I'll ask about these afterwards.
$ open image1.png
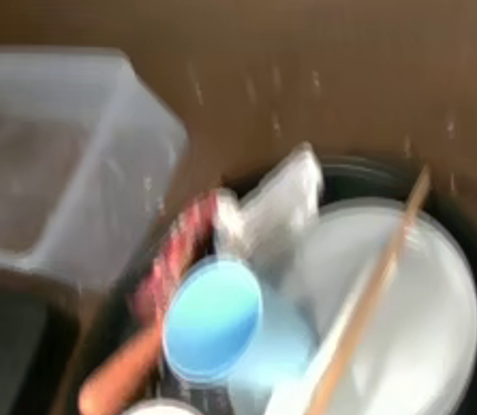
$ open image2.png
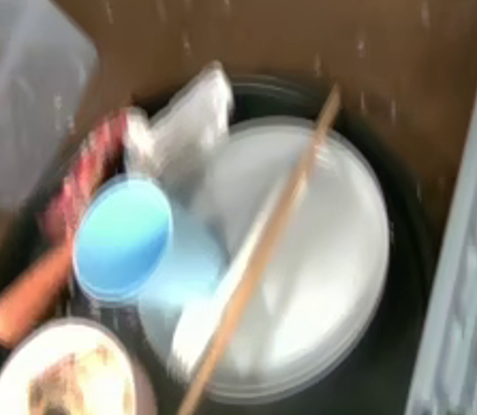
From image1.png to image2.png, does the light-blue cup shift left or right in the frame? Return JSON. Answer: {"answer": "left"}
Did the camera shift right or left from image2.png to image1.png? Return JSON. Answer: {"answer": "left"}
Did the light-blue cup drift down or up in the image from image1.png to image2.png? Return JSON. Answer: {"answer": "up"}
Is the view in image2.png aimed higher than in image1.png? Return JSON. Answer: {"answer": "no"}
